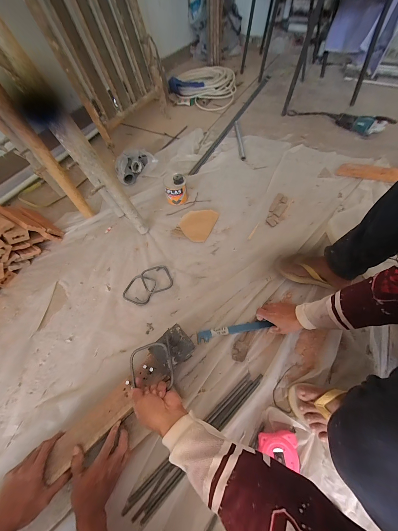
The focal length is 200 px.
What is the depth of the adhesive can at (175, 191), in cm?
85.0
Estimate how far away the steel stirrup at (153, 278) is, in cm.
68.7
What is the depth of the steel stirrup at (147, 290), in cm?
67.5
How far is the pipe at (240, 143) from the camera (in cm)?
111.8
